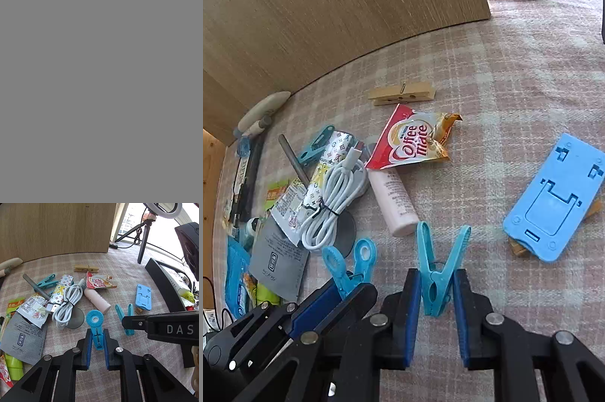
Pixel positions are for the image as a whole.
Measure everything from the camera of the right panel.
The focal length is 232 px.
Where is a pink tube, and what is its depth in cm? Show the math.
Position in the image: (395, 201)
Opposite edges: (381, 170), (408, 235)
Apparent span = sqrt((408 - 381)**2 + (235 - 170)**2) = 70 px
Real span ~ 4.6 cm
Distance = focal length * real span / apparent span = 232 * 4.6 / 70 = 15.2 cm
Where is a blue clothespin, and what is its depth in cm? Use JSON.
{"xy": [436, 280], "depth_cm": 10.8}
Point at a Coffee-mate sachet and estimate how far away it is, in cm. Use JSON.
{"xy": [412, 140], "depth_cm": 14.5}
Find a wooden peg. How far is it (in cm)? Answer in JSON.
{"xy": [402, 92], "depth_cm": 16.2}
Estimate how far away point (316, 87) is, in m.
0.229
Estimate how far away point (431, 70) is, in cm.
16.9
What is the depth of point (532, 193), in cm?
11.6
